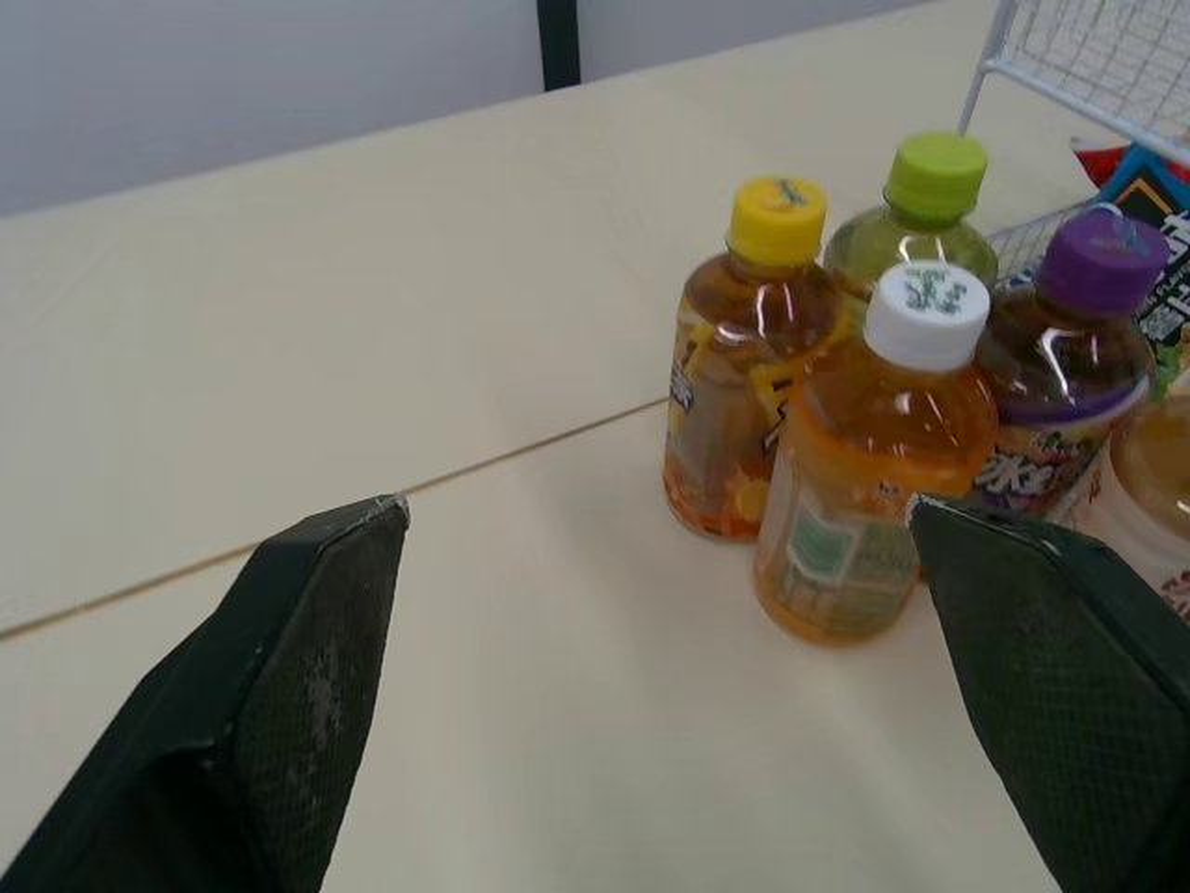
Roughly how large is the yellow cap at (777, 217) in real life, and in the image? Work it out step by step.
True size: about 2.9 cm
Endpoints: (769, 264), (785, 176)
Size in pixels = sqrt((785 - 769)^2 + (264 - 176)^2) = 89 px
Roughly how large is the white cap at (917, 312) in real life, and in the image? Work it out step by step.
True size: about 2.8 cm
Endpoints: (872, 297), (979, 333)
Size in pixels = sqrt((979 - 872)^2 + (333 - 297)^2) = 113 px
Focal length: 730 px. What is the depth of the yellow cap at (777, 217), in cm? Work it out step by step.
Distance = focal length * true size / size in pixels = 730 * 2.9 / 89 = 23.8 cm
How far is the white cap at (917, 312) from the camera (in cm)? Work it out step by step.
Distance = focal length * true size / size in pixels = 730 * 2.8 / 113 = 18.1 cm
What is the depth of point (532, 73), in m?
0.778
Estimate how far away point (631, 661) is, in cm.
29.4
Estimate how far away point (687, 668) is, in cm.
29.1
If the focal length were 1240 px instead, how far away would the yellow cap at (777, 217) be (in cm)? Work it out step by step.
Distance = focal length * true size / size in pixels = 1240 * 2.9 / 89 = 40.4 cm
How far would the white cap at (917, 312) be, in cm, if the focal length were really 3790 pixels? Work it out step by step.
Distance = focal length * true size / size in pixels = 3790 * 2.8 / 113 = 93.9 cm
